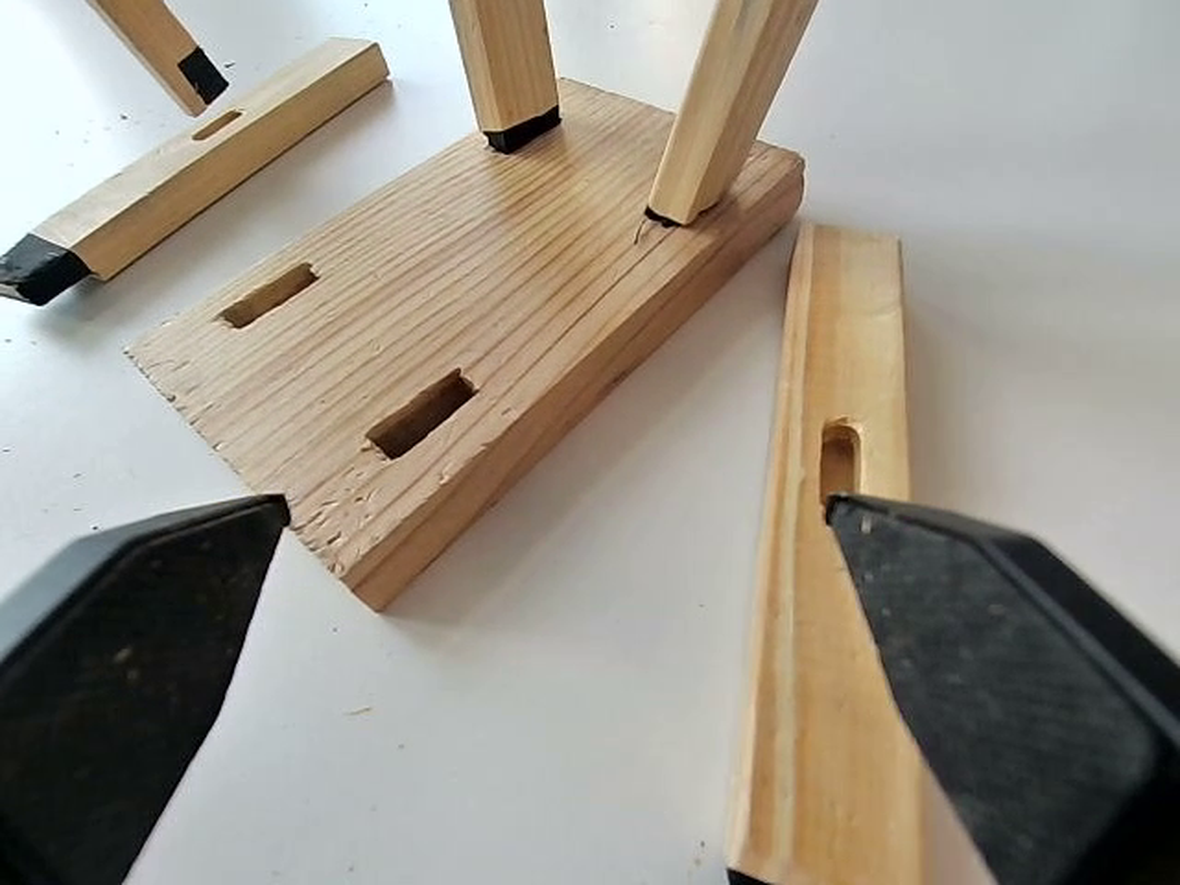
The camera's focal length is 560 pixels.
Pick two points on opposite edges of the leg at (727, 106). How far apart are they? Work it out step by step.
Real size ~ 2.6 cm
Edges: (687, 88), (760, 121)
Apparent size = sqrt((760 - 687)**2 + (121 - 88)**2) = 80 px
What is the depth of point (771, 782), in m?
0.112
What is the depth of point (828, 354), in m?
0.173
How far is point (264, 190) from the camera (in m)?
0.284
